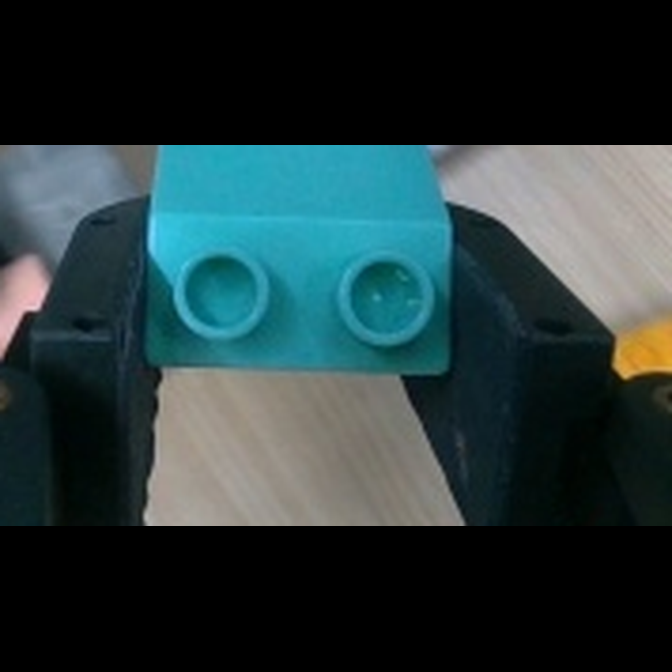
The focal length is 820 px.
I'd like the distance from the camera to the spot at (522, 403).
About 8.0 centimeters.

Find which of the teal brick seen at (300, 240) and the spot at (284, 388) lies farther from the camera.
The spot at (284, 388).

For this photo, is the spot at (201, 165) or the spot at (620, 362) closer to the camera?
The spot at (201, 165).

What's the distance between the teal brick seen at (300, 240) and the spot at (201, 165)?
About 1.8 centimeters.

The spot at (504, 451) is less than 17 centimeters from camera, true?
Yes.

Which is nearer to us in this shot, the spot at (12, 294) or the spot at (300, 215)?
The spot at (300, 215).

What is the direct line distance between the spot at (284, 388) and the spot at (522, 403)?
About 18.6 centimeters.

